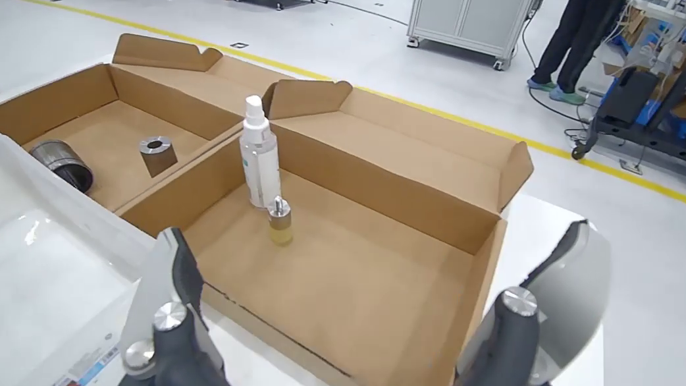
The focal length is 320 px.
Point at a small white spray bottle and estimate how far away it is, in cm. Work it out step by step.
Position in the image: (259, 143)
Opposite edges: (241, 153), (277, 150)
Size in the image = √((277 − 241)² + (153 − 150)²) = 36 px
Actual size ≈ 3.9 cm
Distance = focal length × actual size ÷ size in the image = 320 × 3.9 ÷ 36 = 34.7 cm
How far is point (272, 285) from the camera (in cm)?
32.6
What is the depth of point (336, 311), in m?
0.31
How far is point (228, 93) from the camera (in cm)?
53.6
